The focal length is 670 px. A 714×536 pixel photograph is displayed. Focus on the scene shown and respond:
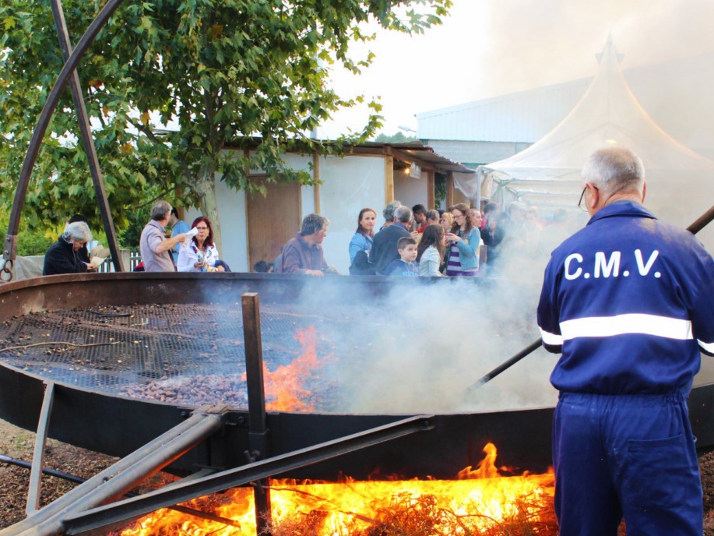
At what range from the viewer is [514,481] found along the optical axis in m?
2.90

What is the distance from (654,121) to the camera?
10571 millimetres

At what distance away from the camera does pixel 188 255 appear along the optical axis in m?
6.94

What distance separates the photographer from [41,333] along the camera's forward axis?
400 centimetres

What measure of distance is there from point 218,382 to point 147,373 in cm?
41

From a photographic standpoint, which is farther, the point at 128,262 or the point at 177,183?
the point at 128,262

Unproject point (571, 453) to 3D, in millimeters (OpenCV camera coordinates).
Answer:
(637, 549, 1943)

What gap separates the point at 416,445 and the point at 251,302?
0.74 m

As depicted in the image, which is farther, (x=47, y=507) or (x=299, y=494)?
(x=299, y=494)

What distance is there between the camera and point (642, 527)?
1846 millimetres

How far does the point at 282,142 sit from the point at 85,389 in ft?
24.7

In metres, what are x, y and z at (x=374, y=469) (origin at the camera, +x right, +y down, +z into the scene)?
(0.06, 0.70, 2.30)

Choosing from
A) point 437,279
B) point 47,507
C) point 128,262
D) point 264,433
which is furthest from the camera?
point 128,262

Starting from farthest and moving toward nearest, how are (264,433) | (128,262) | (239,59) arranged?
(128,262) > (239,59) > (264,433)

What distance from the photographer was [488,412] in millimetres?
2277

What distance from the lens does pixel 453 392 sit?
3.49 m

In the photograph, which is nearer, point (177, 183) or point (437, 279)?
point (437, 279)

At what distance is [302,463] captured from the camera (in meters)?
2.14

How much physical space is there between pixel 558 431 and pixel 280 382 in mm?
1684

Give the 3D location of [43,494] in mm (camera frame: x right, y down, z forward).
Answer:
(-1876, 1356, 4038)

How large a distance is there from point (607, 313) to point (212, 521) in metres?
2.02

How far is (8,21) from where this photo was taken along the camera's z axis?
7422 mm

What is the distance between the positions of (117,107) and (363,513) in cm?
627
